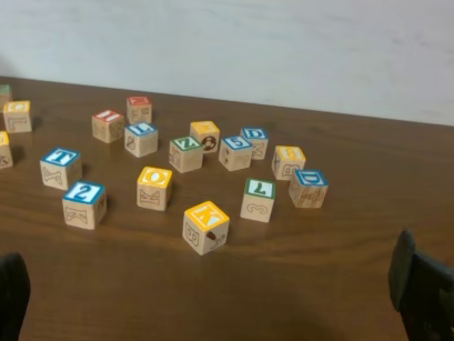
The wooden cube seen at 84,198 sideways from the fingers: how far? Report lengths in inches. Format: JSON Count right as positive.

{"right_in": -4.3}

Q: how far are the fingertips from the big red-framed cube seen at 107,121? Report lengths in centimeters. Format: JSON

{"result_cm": 38.1}

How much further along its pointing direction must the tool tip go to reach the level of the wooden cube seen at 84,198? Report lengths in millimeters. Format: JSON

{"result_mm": 202}

